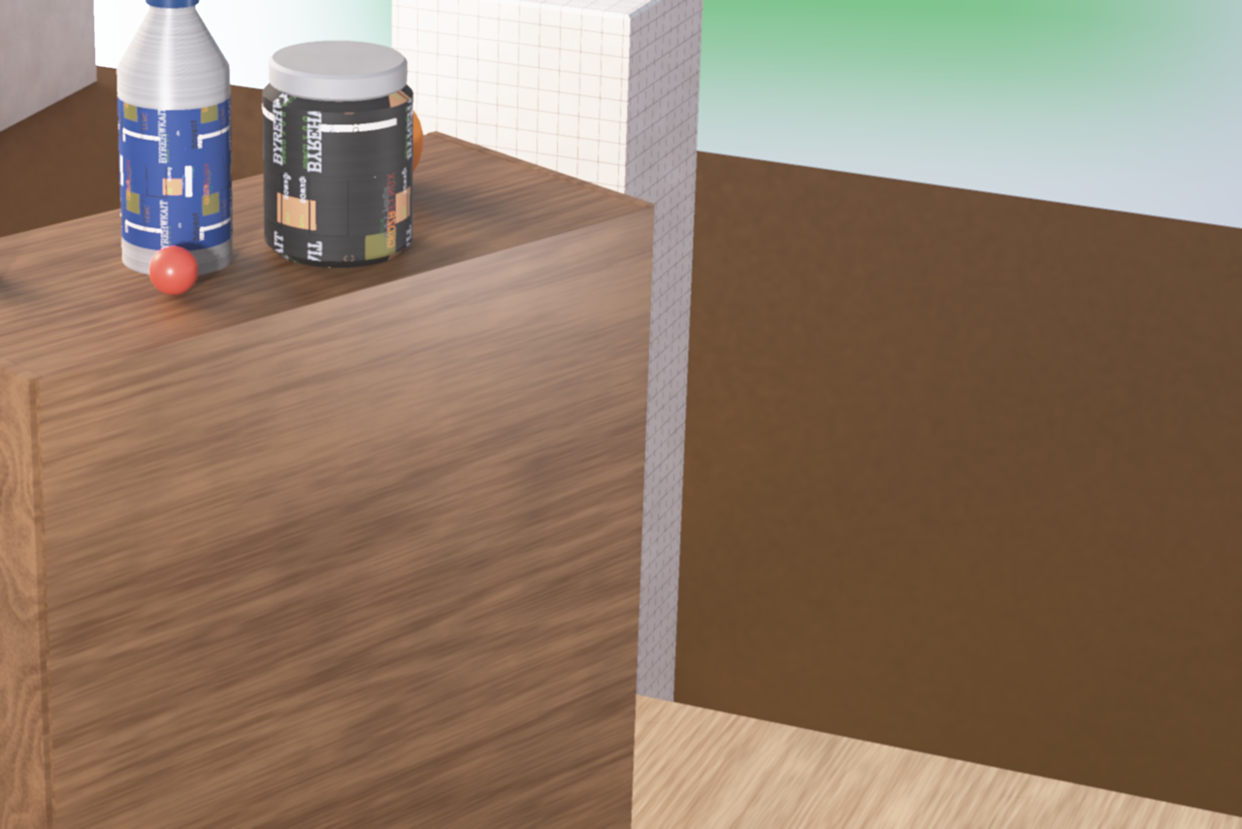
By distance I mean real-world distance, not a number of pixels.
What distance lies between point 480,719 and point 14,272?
404 millimetres

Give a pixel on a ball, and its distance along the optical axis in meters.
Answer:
(173,270), 1.720 meters

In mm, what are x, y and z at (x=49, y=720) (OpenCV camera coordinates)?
(-306, 164, 1684)

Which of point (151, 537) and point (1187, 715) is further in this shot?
point (1187, 715)

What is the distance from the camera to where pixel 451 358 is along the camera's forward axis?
5.971 feet

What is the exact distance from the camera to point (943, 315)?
580.5 cm

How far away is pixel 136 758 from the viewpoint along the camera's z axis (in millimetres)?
1732

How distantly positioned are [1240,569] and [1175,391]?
0.745 m

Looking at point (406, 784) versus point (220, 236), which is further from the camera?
point (406, 784)

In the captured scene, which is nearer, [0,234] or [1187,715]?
[1187,715]

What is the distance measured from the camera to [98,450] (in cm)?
165.0

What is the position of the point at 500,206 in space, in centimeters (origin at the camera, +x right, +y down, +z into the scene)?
(-7.3, -12.6, 190.1)

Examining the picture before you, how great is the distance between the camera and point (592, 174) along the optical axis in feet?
10.348

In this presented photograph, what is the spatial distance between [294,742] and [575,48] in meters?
1.416

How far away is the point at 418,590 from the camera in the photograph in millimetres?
1856

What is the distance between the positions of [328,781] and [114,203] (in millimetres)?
4539

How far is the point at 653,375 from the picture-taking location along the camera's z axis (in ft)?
10.921

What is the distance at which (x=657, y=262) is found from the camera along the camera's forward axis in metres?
3.281
